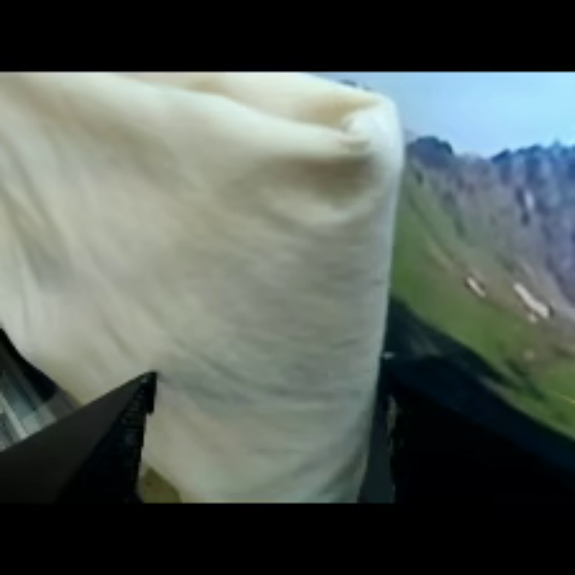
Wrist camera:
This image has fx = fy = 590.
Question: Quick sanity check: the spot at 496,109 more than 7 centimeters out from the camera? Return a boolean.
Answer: true

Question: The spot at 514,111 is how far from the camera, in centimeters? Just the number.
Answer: 13.9

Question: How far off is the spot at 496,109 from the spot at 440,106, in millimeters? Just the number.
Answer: 15

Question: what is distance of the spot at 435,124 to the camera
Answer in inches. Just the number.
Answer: 6.0

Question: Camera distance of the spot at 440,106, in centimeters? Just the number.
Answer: 15.2

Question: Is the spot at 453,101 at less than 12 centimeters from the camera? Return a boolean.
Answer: false

